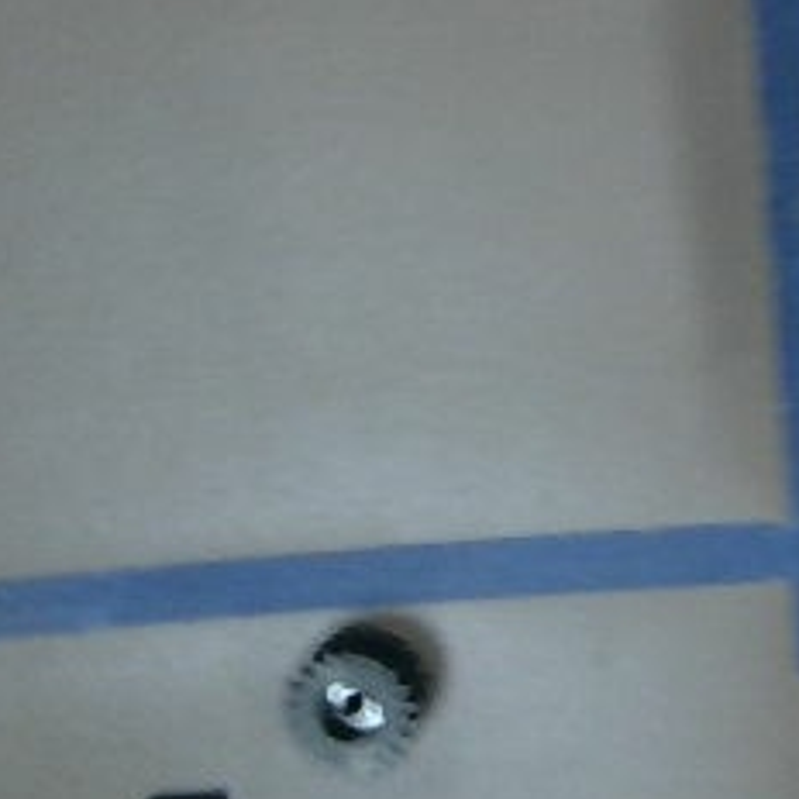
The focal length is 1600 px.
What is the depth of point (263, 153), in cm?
25.1
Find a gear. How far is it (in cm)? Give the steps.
Position in the image: (359, 697)
Edge pixels: (315, 652), (407, 745)
Apparent span = sqrt((407 - 315)**2 + (745 - 652)**2) = 131 px
True span ~ 2.1 cm
Distance from the camera = focal length * true span / apparent span = 1600 * 2.1 / 131 = 25.6 cm
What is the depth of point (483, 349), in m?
0.251
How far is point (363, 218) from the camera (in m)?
0.251
